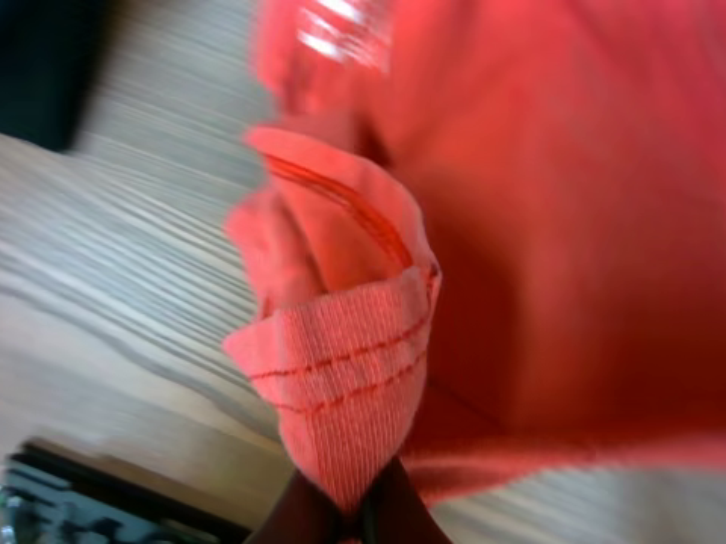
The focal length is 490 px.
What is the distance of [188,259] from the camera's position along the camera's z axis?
313 millimetres

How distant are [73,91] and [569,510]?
42.3 centimetres

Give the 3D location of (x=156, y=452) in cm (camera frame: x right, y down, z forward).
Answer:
(-15.8, 13.9, 37.1)

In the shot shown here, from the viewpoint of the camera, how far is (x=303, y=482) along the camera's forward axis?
0.07 meters

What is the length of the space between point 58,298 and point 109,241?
62 mm

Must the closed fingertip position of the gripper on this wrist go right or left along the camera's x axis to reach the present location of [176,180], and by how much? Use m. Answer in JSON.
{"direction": "left", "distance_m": 0.111}

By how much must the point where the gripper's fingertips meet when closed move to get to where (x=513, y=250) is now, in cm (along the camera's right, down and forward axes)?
(9.1, -4.7, 19.4)

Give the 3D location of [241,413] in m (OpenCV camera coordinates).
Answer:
(-0.088, 0.102, 0.352)

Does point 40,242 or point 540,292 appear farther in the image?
point 40,242

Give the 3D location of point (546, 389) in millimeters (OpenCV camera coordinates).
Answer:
(113, 72, 303)

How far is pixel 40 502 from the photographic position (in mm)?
368

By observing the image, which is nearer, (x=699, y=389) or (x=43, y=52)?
(x=43, y=52)

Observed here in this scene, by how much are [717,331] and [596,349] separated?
2.73 inches

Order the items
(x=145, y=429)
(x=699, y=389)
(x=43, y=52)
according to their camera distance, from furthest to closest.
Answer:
(x=145, y=429) > (x=699, y=389) > (x=43, y=52)

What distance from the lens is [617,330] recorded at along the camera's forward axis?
292 millimetres

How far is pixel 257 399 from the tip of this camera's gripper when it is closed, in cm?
26.7

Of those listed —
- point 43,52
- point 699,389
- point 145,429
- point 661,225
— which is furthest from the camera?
point 145,429

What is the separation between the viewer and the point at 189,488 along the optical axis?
0.38 meters

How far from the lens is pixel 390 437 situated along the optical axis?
0.257ft

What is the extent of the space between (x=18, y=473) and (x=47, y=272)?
0.547ft

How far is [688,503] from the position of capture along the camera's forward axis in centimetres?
34.7

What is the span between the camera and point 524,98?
26.4 centimetres

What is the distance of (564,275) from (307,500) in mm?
259

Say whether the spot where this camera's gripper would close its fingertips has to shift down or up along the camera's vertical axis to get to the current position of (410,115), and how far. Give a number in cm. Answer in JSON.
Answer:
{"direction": "up", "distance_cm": 12.1}

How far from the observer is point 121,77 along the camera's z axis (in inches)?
10.90

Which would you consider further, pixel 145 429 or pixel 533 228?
pixel 145 429

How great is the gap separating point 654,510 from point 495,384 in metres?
0.17
